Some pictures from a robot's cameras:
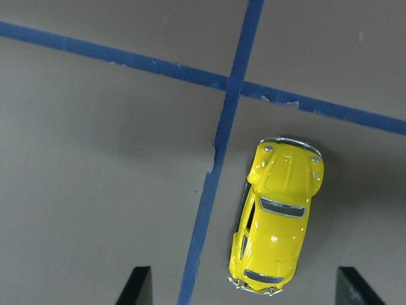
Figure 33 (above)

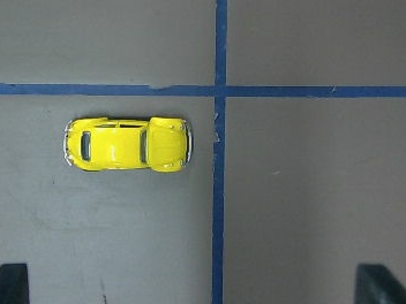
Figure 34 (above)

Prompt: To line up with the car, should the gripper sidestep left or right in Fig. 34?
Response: left

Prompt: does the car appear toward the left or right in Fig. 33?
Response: right

